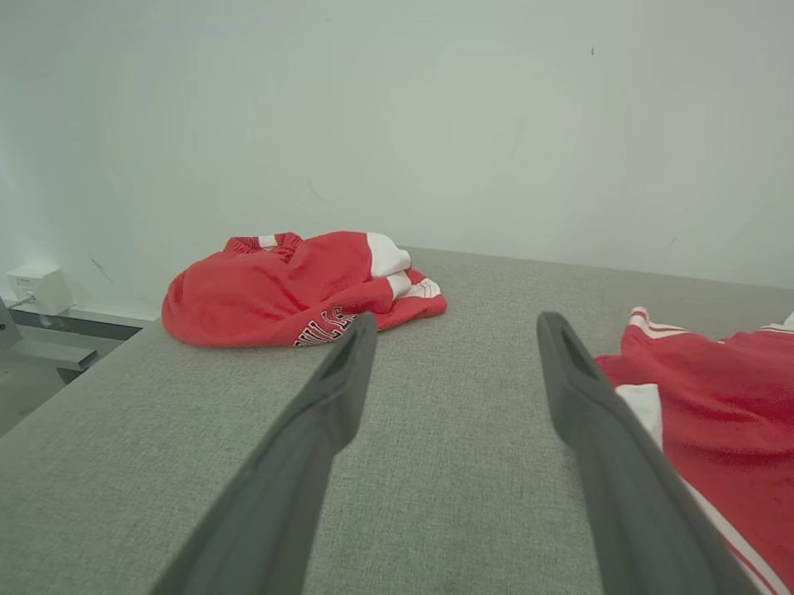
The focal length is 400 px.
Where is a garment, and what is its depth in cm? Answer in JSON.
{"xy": [280, 290], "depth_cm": 32.8}
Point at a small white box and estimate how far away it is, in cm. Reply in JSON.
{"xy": [38, 282], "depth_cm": 73.8}
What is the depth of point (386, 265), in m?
0.340
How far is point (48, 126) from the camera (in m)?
0.637
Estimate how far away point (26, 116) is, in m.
0.632
